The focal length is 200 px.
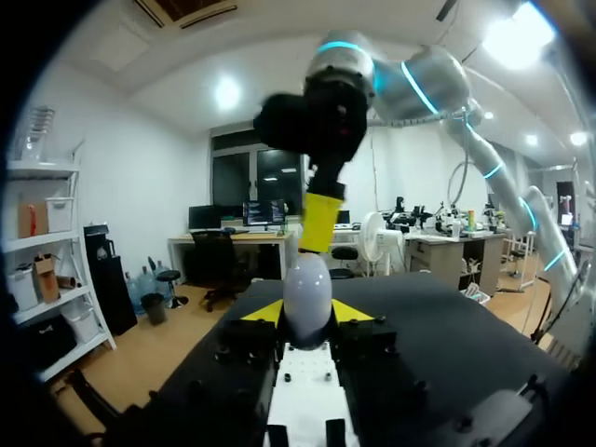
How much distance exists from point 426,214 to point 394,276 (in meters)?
1.333

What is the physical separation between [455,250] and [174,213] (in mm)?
3367

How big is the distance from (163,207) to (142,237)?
56.4 cm

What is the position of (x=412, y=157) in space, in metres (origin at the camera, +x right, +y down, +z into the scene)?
(1.605, -1.064, 2.544)

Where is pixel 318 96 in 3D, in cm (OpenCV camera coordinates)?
(1.2, -13.5, 16.9)

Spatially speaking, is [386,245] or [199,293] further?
[199,293]

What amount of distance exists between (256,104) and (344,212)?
6.407 feet

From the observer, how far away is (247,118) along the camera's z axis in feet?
8.636

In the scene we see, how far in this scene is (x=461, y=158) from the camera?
7.894ft

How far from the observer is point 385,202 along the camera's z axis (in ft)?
8.815

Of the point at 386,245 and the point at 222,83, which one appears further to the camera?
the point at 222,83

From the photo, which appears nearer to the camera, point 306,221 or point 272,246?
point 306,221

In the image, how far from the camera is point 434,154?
246.3 cm

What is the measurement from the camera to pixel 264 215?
248.1cm

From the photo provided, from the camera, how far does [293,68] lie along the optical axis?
5.014ft

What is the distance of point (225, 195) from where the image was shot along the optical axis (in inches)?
118.39

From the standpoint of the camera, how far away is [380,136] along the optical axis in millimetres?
2617

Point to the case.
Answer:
[306,299]
